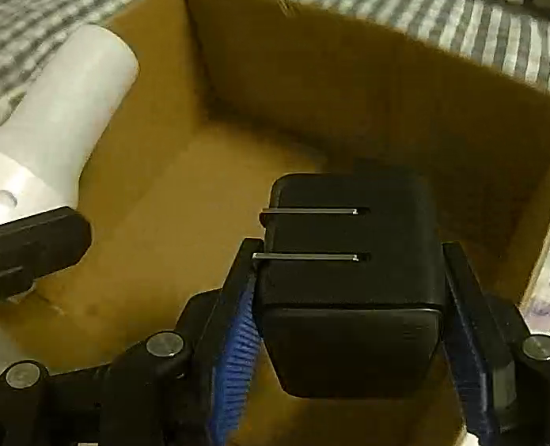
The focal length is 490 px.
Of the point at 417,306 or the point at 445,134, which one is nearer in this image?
the point at 417,306

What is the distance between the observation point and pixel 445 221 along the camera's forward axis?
0.869 ft

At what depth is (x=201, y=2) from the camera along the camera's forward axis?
0.239 metres

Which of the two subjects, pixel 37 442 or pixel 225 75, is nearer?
pixel 37 442

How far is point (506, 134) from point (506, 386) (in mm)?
149

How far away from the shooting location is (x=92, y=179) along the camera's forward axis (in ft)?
0.855

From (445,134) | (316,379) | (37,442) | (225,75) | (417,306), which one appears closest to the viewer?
(37,442)

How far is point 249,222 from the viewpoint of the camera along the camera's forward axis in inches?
11.25

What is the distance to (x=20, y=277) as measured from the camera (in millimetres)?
124

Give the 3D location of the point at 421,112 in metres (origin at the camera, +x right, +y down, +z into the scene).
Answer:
(0.068, -0.051, 0.215)

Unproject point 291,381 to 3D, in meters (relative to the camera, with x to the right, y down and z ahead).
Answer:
(0.003, 0.039, 0.116)

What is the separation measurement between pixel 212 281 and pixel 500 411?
21.5 centimetres

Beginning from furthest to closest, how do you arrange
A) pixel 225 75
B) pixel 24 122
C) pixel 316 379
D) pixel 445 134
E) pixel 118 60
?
1. pixel 225 75
2. pixel 445 134
3. pixel 118 60
4. pixel 24 122
5. pixel 316 379

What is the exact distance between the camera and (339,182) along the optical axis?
0.119 metres

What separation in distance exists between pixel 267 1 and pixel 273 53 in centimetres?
3.3

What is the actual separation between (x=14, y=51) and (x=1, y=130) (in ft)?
0.983

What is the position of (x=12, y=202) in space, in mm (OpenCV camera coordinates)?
(-79, -2, 132)

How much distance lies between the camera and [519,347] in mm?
77

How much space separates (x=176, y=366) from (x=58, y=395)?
0.076 ft

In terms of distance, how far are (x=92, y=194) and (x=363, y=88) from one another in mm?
161

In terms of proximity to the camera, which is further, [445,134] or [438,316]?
[445,134]

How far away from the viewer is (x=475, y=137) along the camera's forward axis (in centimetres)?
20.5

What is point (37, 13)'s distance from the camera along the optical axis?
1.366ft
